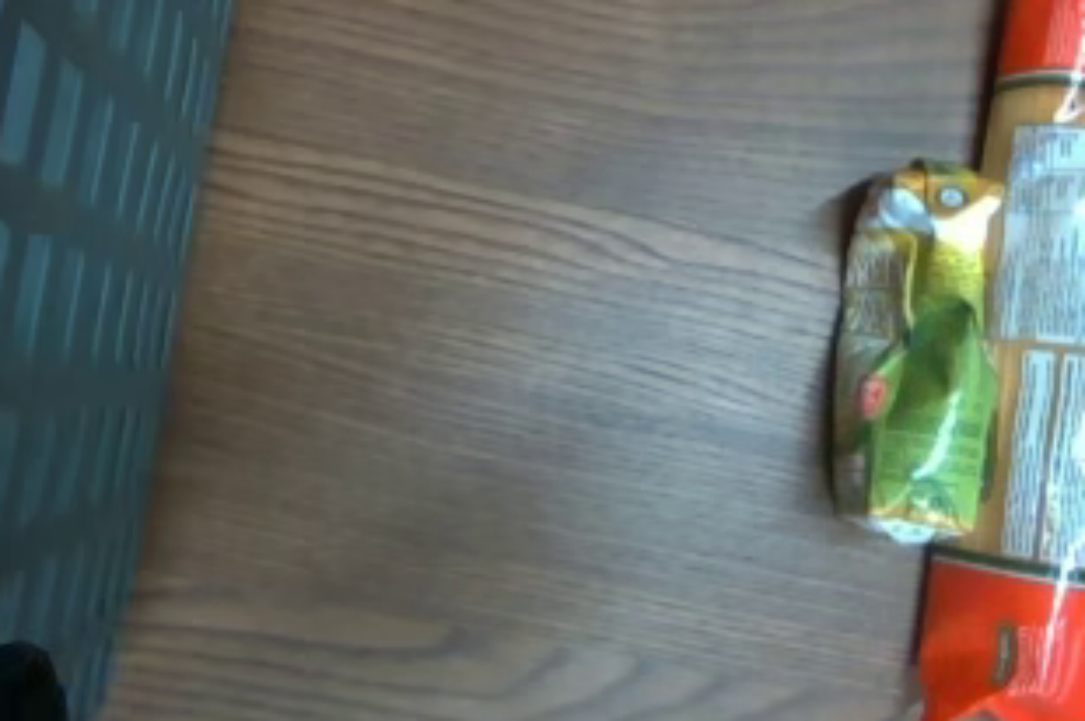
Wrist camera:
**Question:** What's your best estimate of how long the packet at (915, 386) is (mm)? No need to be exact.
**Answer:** 129

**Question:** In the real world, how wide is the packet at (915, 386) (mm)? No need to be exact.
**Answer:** 52

